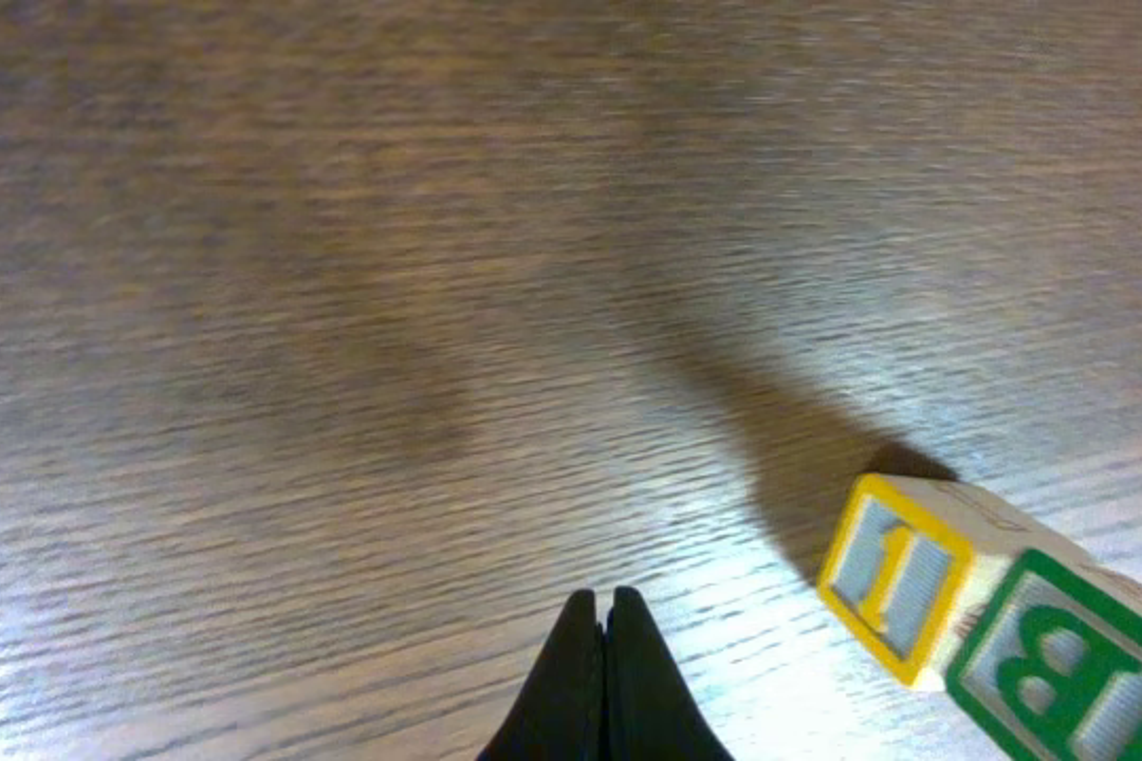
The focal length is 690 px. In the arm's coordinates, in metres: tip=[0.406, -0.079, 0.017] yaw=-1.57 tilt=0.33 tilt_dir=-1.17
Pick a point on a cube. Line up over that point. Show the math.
Cube: pixel (931, 537)
Going straight down, the gripper lands at: (558, 524)
Gap right in the image: about 0.063 m
Gap up in the image: about -0.002 m
Image right, in the arm's axes = (cos(yaw), sin(yaw)) = (cos(-1.57), sin(-1.57)) = (0.001, -1.000)
Image up, in the arm's axes = (-sin(yaw), cos(yaw)) = (1.000, 0.001)
Move = gap right * image right + gap up * image up = 0.063 * (0.001, -1.000) + (-0.002) * (1.000, 0.001) = (-0.002, -0.063) m
New position = tip + move = (0.406, -0.079) + (-0.002, -0.063) = (0.404, -0.142) m
Distance to move = sqrt((-0.002)^2 + (-0.063)^2) = 0.063 m
Lined up before the move (within 0.02 m)? 0.063 >= 0.02, so no
